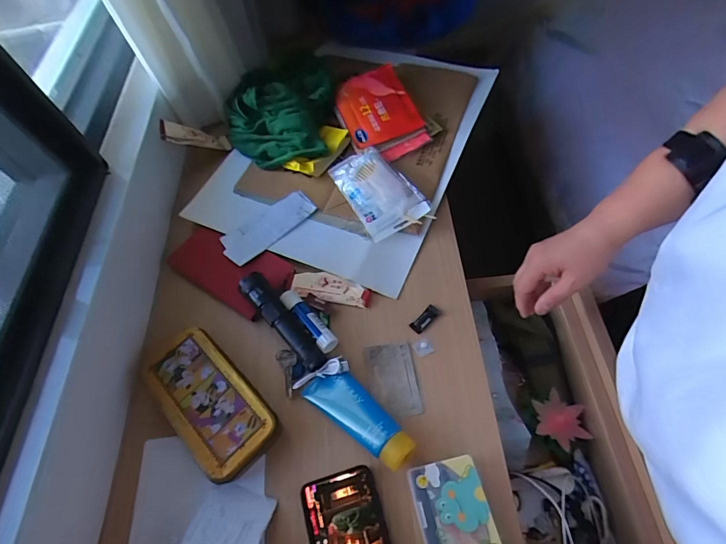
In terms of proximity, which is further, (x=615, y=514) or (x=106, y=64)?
(x=106, y=64)

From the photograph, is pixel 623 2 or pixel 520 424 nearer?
pixel 520 424

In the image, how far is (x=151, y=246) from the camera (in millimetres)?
595

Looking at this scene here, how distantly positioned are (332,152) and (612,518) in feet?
2.06

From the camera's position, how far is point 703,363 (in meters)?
0.26

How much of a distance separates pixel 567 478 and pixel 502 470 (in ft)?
0.41

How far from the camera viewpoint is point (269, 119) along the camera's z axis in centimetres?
64.5

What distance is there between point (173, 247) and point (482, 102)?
1.871ft

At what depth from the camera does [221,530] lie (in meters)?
0.41

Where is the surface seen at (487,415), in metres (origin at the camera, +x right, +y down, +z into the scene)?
(0.144, 0.167, 0.463)

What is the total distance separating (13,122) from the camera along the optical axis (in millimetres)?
459

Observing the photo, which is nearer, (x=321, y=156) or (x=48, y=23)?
(x=321, y=156)

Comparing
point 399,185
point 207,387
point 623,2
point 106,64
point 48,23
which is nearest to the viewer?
point 207,387

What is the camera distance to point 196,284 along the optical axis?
581 mm

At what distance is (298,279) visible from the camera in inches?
22.00

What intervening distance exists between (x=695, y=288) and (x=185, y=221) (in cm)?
61.5

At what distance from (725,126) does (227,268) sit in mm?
572

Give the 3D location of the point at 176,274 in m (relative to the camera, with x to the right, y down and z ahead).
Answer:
(-0.279, 0.003, 0.595)

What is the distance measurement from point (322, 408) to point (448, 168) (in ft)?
1.33

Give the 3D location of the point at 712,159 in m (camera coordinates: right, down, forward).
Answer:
(0.316, -0.102, 0.361)

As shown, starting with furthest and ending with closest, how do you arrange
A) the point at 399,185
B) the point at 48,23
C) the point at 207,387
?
the point at 48,23
the point at 399,185
the point at 207,387

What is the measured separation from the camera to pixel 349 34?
3.134ft

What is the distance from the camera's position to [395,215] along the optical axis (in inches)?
23.00
